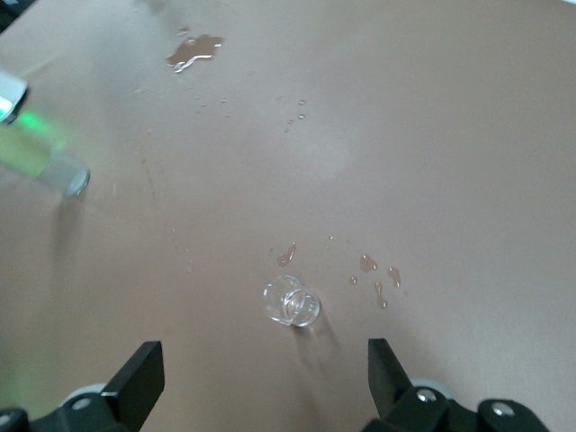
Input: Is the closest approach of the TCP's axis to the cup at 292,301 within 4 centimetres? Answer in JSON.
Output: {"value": false}
